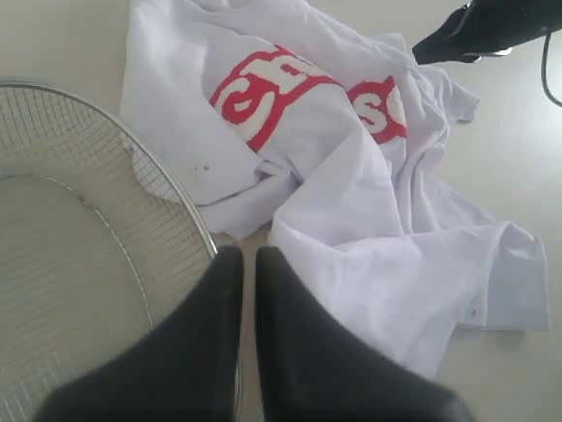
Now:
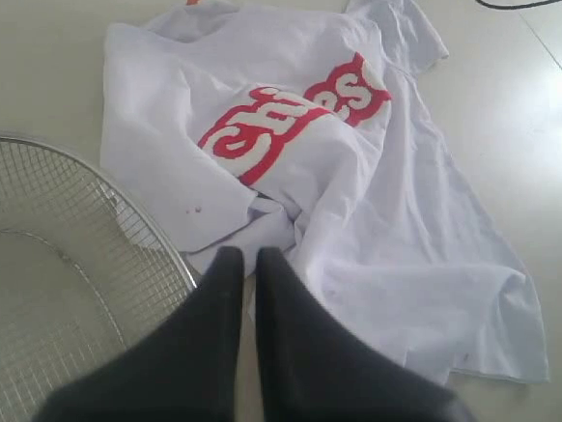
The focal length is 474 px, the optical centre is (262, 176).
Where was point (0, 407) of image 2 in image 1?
[26, 336]
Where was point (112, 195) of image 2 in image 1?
[129, 144]
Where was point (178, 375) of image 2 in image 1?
on the gripper
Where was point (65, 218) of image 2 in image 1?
[85, 165]
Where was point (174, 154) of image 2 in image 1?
[190, 106]
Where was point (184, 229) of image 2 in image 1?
[199, 179]
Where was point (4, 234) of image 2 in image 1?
[28, 177]
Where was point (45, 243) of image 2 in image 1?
[67, 188]
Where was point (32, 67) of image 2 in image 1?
[53, 17]
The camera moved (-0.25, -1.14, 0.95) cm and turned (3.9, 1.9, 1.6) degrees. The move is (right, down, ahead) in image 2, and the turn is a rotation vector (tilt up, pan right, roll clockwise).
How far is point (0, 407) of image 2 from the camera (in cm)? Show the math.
In image 1: (26, 336)
Lens distortion: small
Without the rotation = (26, 336) rotated by (-3.9, -1.9, -1.6) degrees = (5, 383)
Parallax in y = 383 − 407 = -24 px
Pixels from centre = 383 − 176 = 207 px
Depth = (focal length × move down − pixels from centre × move ahead) / parallax = (474 × (-1.14) − 207 × 0.95) / (-24) = (-540.36 − 196.65) / (-24) = -737.01 / (-24) = 30.7 cm
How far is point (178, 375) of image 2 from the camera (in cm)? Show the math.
In image 1: it moves with the camera, so can't triangulate
Estimated depth ≈ 6.1 cm
